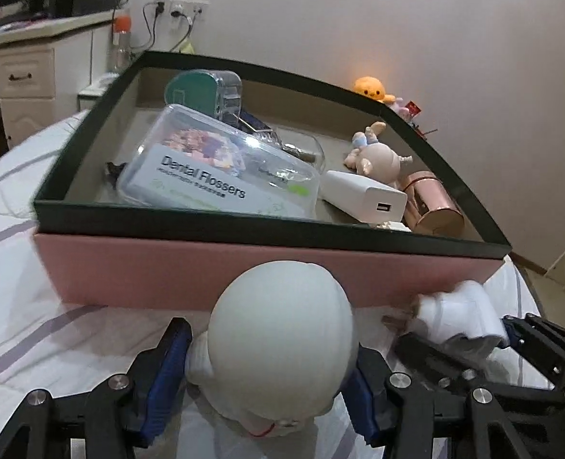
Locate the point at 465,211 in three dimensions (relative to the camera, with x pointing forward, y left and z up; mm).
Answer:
(216, -155, 18)

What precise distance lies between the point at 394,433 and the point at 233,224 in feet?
0.258

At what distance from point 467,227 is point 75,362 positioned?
0.892 feet

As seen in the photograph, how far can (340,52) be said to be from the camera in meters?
1.117

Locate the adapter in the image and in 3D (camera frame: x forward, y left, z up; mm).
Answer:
[362, 197], at (178, -50, 20)

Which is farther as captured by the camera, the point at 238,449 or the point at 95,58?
the point at 95,58

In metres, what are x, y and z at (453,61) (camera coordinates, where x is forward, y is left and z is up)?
(1.089, -0.848, 0.819)

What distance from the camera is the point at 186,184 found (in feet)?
0.384

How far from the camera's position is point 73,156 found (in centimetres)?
10.5

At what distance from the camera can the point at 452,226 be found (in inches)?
7.95

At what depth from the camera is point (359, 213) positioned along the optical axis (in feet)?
0.591

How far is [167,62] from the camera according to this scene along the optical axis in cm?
23.7

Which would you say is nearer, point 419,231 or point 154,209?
point 154,209

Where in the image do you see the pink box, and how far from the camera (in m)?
(263, 232), 0.101 m

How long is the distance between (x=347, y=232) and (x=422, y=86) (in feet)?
4.759

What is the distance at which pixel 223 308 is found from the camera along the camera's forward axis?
0.270 ft

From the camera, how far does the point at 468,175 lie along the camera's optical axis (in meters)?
1.518

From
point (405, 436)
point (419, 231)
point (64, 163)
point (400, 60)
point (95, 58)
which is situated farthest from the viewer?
point (400, 60)

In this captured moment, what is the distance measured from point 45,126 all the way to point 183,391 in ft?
3.637

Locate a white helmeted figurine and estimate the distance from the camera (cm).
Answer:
(282, 316), 7.4 cm
